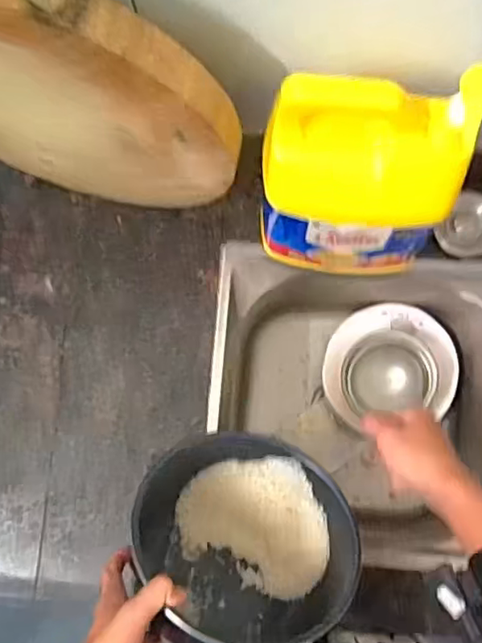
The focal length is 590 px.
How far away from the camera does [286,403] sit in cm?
97.9

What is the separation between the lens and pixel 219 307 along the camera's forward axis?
2.620 feet

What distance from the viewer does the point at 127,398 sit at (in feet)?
2.56

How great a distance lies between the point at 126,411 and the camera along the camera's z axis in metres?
0.78

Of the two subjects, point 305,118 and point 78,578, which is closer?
point 305,118

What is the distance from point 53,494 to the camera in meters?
0.75

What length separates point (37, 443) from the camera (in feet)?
2.52

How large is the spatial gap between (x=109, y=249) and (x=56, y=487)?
1.060 feet

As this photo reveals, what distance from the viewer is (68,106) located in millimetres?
614

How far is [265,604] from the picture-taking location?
629 millimetres

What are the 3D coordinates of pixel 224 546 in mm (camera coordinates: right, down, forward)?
(-19, 267, 666)

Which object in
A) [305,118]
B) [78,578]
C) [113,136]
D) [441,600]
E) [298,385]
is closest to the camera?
[441,600]

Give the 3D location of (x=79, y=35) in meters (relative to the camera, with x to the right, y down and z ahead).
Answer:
(-0.122, -0.210, 0.480)

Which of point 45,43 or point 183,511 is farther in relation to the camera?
point 183,511

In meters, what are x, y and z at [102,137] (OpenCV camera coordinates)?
(-0.144, -0.186, 0.651)

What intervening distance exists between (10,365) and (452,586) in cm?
60.0

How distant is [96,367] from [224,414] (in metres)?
0.18

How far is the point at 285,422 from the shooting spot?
3.195 feet

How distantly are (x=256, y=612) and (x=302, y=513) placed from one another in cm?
11.9

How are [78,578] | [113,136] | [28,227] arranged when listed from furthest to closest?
[28,227]
[78,578]
[113,136]

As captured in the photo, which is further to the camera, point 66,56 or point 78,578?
point 78,578

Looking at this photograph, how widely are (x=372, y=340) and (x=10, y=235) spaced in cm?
53.1

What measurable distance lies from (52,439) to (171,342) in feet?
0.66
